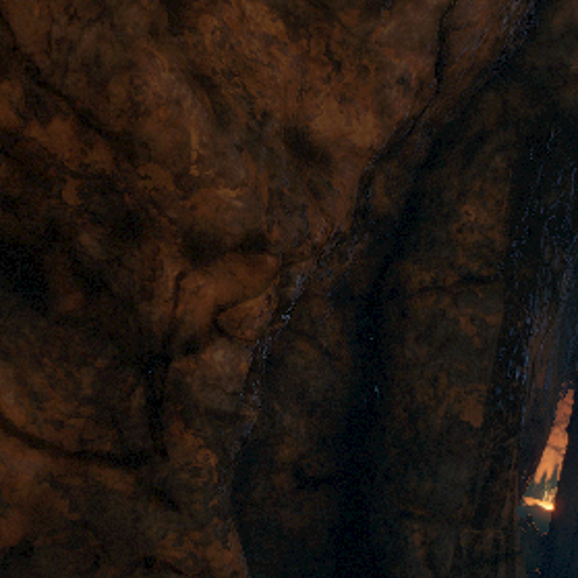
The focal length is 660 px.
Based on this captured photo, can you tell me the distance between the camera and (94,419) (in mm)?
3733

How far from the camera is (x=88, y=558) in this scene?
3309 mm

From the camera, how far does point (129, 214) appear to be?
12.5ft

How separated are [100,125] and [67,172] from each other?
0.36 meters

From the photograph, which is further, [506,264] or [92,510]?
[506,264]

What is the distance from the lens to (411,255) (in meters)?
5.49

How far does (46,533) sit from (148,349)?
3.70 feet

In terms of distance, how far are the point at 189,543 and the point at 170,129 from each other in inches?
81.5

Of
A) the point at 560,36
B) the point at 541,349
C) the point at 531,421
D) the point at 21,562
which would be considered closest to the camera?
the point at 21,562

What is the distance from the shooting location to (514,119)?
5410 mm

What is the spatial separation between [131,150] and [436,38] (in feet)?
7.17

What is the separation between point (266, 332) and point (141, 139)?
4.82 feet

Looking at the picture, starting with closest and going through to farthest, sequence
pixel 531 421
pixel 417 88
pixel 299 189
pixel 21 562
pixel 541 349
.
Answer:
1. pixel 21 562
2. pixel 299 189
3. pixel 417 88
4. pixel 541 349
5. pixel 531 421

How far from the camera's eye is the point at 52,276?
161 inches

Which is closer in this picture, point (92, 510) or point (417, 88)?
point (92, 510)

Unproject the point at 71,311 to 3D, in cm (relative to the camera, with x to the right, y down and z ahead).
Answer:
(-125, 16, 398)

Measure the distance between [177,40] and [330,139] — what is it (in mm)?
1248

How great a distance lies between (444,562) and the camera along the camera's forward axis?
4.90 meters

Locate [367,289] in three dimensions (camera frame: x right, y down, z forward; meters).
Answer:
(0.67, 0.03, 5.69)

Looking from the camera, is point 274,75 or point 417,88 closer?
point 274,75

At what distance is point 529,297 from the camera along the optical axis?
558cm

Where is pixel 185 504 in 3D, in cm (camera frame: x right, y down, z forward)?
(-57, 118, 349)

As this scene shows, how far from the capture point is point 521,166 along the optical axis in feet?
17.7
